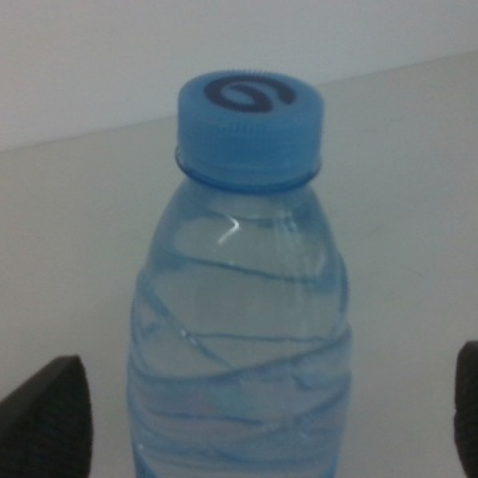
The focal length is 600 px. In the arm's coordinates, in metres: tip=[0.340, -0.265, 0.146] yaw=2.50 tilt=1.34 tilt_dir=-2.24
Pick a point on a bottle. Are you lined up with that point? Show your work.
Bottle: at (239, 376)
Spot straight below the gripper: below the image
Error right in the image: about 0.000 m
Error up in the image: about 0.117 m
Image right, in the arm's axes = (cos(yaw), sin(yaw)) = (cos(2.50), sin(2.50)) = (-0.801, 0.598)
Image up, in the arm's axes = (-sin(yaw), cos(yaw)) = (-0.598, -0.801)
Move = error right * image right + error up * image up = 0.000 * (-0.801, 0.598) + 0.117 * (-0.598, -0.801) = (-0.070, -0.094) m
Target = tip + move = (0.340, -0.265) + (-0.070, -0.094) = (0.270, -0.359) m
Length of the move = sqrt((-0.070)^2 + (-0.094)^2) = 0.117 m
Lined up (within 0.02 m)? 0.117 >= 0.02, so no
